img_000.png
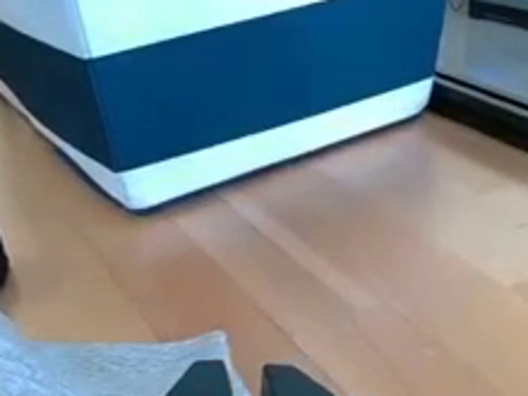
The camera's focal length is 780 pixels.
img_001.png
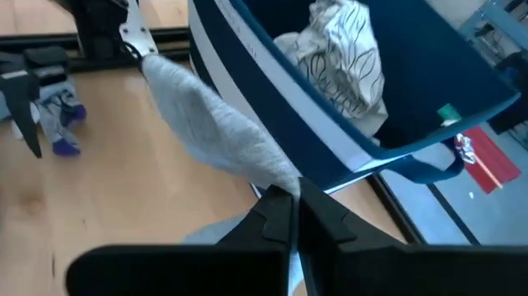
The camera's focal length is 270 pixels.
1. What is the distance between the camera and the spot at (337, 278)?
roughly 58mm
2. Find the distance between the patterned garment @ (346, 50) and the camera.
roughly 331mm
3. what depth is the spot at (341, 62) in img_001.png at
roughly 336mm
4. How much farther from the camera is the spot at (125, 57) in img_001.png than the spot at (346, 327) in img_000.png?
140mm
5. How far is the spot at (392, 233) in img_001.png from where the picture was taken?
roughly 487mm
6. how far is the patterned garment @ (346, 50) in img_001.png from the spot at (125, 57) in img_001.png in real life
roughly 376mm
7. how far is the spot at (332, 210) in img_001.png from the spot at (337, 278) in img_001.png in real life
roughly 20mm
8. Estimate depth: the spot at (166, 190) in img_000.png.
roughly 446mm
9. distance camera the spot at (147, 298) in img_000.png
roughly 369mm
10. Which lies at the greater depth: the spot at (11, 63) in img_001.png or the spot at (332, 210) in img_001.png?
the spot at (11, 63) in img_001.png
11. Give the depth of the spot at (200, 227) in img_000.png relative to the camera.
roughly 429mm
